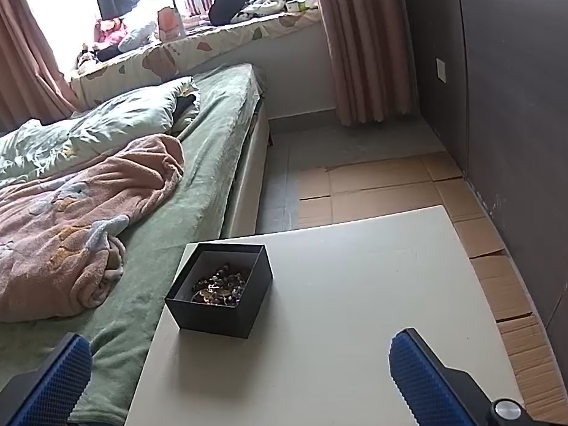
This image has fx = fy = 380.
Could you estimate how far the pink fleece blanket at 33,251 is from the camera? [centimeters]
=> Approx. 65.1 centimeters
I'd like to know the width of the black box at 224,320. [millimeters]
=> Approx. 125 millimeters
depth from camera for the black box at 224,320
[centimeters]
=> Approx. 46.1 centimeters
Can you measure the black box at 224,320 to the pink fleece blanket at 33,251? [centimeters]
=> Approx. 42.9 centimeters
